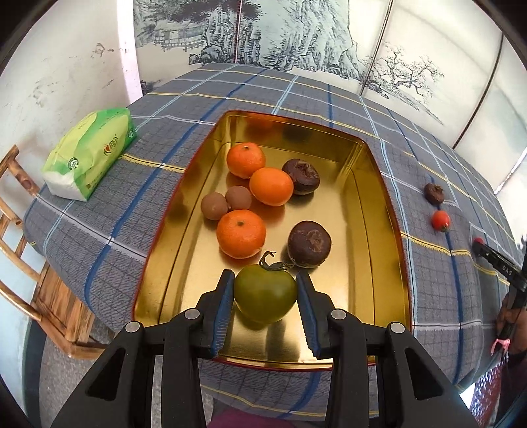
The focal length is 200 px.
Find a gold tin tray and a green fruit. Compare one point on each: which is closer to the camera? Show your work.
Gold tin tray: at (363, 274), depth ≈ 17.2 cm
Green fruit: at (264, 288), depth ≈ 10.6 cm
Comparison: 10.6 < 17.2
Closer to the camera: green fruit
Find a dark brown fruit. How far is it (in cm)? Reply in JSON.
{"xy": [308, 241], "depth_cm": 15.5}
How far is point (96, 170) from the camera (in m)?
0.17
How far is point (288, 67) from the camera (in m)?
0.58
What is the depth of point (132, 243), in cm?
15.8
